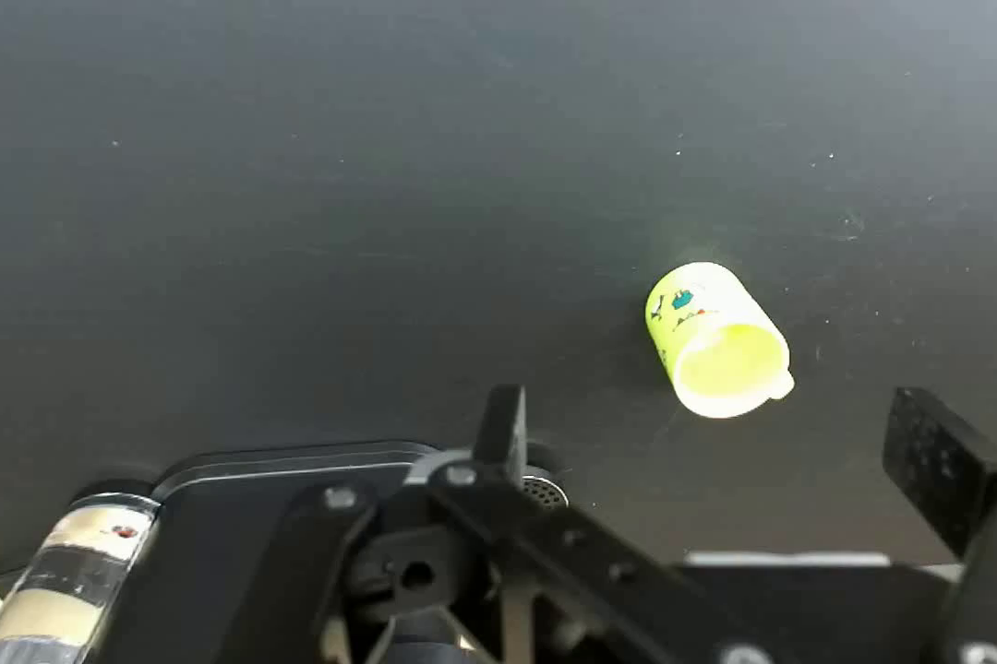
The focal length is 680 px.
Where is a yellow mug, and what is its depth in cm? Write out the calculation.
Pixel: (725, 374)
Opposite edges: (684, 264), (750, 410)
Span in pixels = sqrt((750 - 684)^2 + (410 - 264)^2) = 160 px
Physical span: about 12.5 cm
Distance from the camera = focal length * physical span / span in pixels = 680 * 12.5 / 160 = 53.1 cm
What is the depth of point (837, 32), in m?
0.471
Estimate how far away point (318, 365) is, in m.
0.545
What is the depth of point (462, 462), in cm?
11.9
